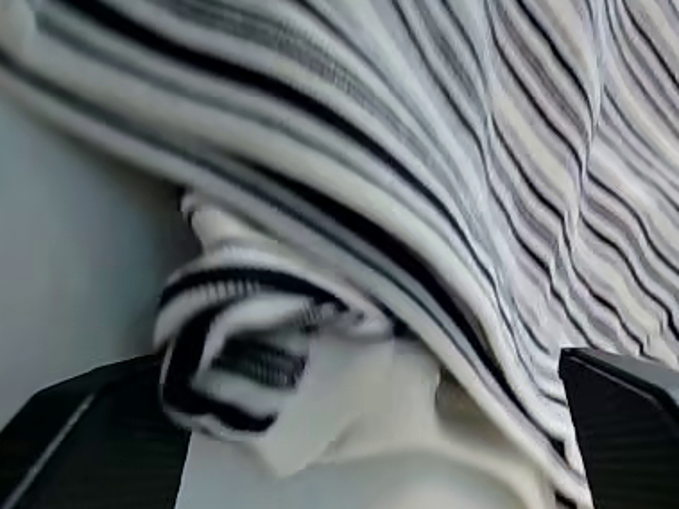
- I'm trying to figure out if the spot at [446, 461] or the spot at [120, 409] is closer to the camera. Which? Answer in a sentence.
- The spot at [120, 409] is nearer.
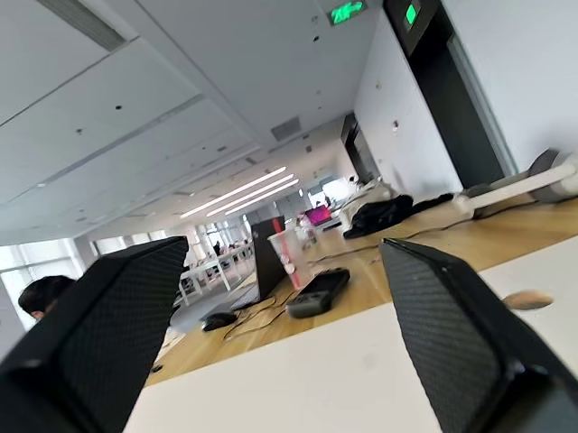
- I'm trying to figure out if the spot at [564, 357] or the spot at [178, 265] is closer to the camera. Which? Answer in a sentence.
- The spot at [178, 265] is nearer.
